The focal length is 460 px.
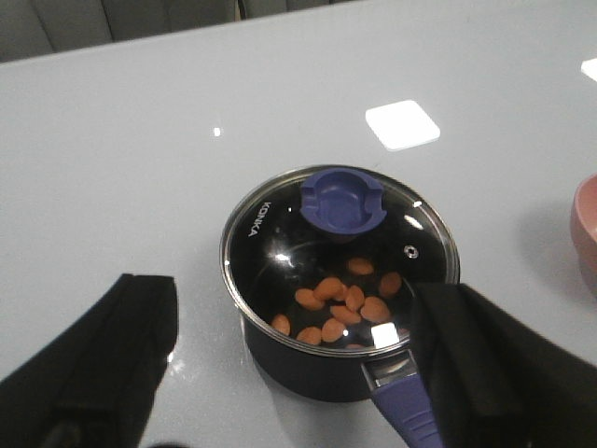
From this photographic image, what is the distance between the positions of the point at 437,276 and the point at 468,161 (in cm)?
25.4

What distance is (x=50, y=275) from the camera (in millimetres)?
427

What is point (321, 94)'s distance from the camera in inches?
24.87

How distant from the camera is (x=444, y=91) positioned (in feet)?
2.08

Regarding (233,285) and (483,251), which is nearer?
(233,285)

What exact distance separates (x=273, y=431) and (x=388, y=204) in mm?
192

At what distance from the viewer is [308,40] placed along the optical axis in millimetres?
732

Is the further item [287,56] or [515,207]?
[287,56]

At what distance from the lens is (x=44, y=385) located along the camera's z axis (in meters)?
0.07

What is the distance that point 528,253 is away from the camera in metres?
0.44

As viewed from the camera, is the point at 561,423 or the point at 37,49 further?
the point at 37,49

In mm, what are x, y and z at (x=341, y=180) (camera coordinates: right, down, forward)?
(29, -16, 316)

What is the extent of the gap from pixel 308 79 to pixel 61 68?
0.36m

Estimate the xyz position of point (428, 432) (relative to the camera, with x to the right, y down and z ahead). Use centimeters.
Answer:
(6.8, 12.1, 24.4)

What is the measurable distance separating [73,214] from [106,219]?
3.7cm

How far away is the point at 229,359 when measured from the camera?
372 millimetres

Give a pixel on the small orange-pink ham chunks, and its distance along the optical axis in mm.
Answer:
[346, 315], 385 mm

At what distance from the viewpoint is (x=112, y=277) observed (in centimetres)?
42.6
